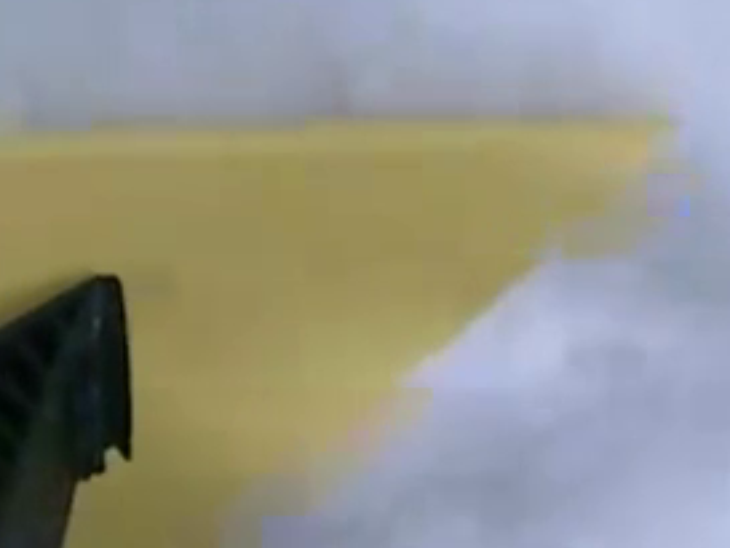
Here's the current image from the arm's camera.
In this image, the depth of point column 627, row 466 is roughly 0.15 meters.
Of point column 209, row 434 and point column 394, row 89, the shallower in depth is point column 394, row 89.
The picture puts the yellow triangle at column 311, row 241 at a depth of 0.14 meters.
